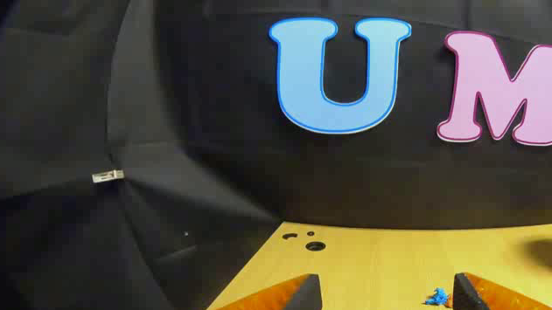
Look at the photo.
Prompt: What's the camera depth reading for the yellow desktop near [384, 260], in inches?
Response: 22.0

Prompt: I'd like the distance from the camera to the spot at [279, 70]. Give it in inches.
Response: 25.2

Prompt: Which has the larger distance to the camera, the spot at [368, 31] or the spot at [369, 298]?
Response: spot at [368, 31]

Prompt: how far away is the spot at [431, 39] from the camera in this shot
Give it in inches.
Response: 19.9

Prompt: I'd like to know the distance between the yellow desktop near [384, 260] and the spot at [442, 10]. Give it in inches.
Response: 26.7

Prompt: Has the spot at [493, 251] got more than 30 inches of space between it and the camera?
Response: no

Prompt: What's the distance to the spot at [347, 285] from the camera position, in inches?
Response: 19.4

